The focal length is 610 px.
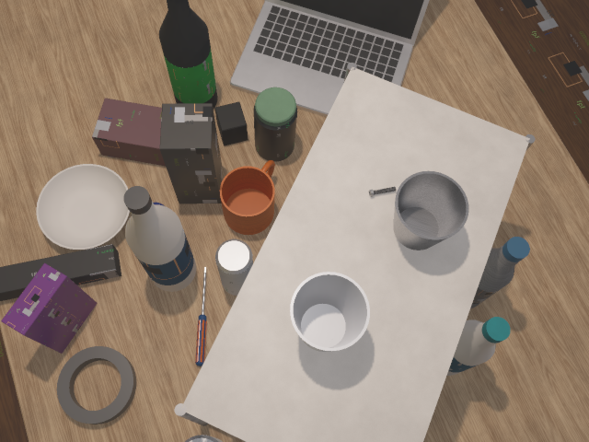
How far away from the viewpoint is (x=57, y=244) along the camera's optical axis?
97.2 cm

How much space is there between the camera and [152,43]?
1.156m

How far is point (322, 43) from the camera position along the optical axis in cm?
115.7

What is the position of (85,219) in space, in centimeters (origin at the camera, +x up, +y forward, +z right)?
(0.2, 102.3, -34.9)

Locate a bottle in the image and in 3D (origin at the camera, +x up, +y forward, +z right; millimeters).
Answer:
[158,241], at (-27, 799, -177)

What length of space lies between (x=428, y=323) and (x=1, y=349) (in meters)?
1.326

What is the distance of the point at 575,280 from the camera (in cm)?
102.6

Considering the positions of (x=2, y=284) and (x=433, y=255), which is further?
(x=2, y=284)

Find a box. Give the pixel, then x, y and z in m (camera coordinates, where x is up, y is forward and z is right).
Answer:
(129,132), at (0.147, 1.014, -0.273)

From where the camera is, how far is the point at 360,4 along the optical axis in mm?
1143

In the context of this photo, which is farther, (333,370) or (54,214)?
(54,214)

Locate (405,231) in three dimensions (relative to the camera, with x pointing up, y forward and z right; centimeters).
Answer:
(-1.2, 68.8, 12.5)

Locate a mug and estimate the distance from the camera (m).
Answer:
[248,198], 1.049 m

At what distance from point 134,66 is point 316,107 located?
13.62 inches

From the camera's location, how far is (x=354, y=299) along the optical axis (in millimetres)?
659

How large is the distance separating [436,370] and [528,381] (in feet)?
1.147

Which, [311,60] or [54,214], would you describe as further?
[311,60]

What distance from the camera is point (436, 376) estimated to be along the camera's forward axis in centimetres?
69.2

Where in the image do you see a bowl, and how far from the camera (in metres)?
[82, 206], 1.031 metres

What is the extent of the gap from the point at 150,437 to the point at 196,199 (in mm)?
380

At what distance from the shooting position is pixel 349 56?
1149 millimetres
